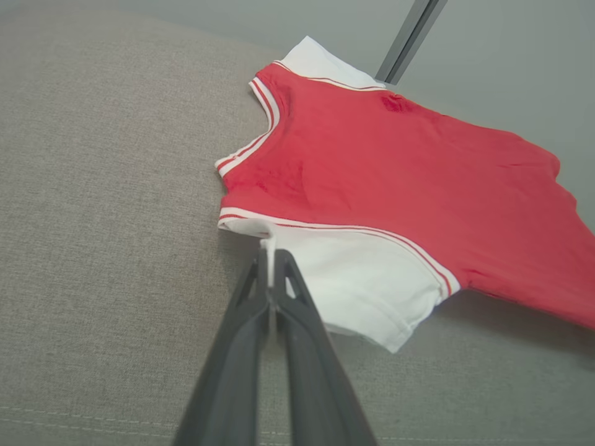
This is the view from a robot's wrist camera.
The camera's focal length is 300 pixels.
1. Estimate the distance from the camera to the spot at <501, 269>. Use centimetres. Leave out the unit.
26.4
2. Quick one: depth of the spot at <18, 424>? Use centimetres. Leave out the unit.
13.5
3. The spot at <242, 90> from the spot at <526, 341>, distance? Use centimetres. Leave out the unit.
37.1
